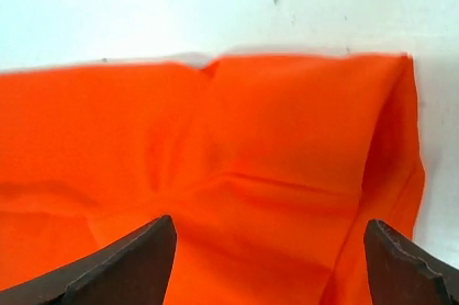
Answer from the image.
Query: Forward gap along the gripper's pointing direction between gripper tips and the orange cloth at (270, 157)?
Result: 8.5 centimeters forward.
